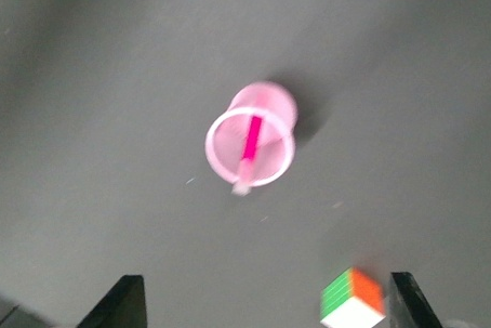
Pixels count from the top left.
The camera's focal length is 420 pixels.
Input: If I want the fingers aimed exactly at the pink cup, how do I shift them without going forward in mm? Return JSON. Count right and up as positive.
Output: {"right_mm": -24, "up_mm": 82}
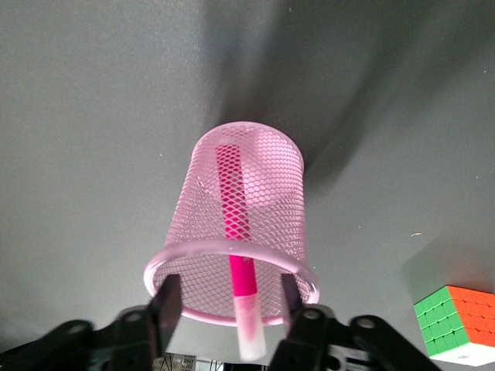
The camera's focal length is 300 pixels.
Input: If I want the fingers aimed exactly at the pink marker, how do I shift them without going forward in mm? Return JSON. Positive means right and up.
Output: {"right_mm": 11, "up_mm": -18}
